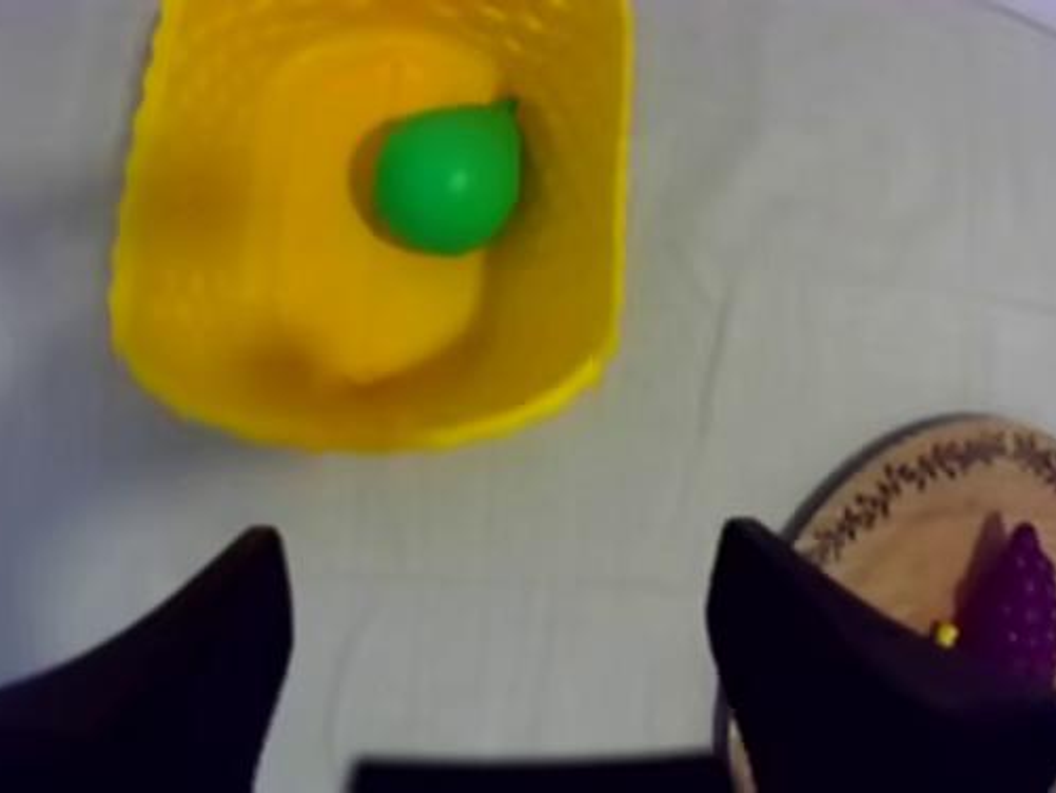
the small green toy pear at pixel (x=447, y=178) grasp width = 6.7 centimetres
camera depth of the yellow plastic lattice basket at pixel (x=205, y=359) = 31.1 centimetres
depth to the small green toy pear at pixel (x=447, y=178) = 34.4 centimetres
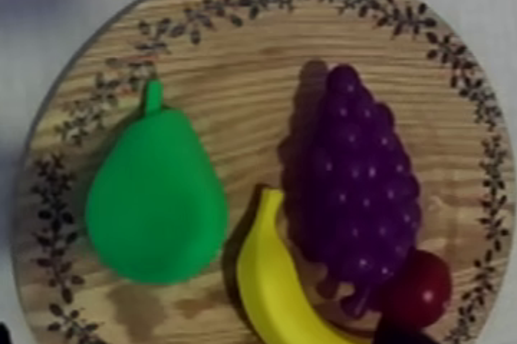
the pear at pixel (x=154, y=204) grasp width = 6.9 centimetres
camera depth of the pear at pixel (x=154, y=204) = 26.1 centimetres
